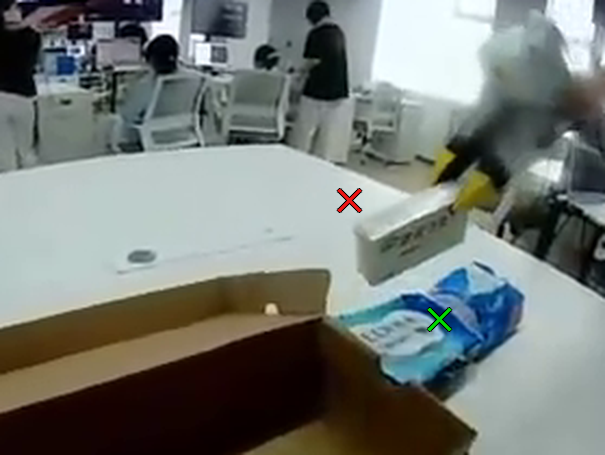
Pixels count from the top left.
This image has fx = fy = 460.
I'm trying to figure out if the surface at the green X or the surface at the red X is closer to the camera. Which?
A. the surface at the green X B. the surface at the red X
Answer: A. the surface at the green X
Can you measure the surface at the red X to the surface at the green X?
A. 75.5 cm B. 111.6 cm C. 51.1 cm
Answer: C. 51.1 cm
